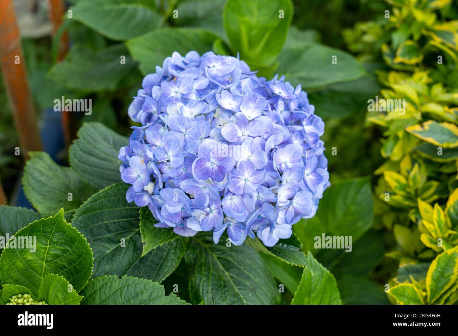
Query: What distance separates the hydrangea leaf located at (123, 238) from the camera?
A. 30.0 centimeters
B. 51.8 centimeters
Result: B
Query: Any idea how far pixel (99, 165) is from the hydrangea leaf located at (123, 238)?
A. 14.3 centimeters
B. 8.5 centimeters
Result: B
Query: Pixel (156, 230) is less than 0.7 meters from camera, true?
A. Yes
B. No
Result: A
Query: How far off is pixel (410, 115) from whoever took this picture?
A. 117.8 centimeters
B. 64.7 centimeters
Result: B
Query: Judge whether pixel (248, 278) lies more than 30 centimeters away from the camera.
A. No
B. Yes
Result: B
